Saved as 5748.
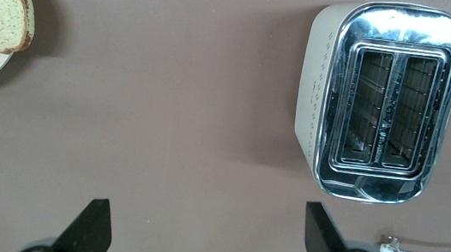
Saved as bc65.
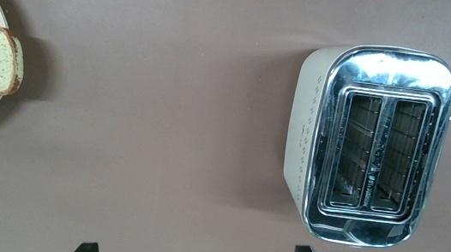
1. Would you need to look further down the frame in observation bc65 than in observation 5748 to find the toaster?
Yes
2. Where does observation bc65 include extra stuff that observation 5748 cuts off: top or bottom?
Top
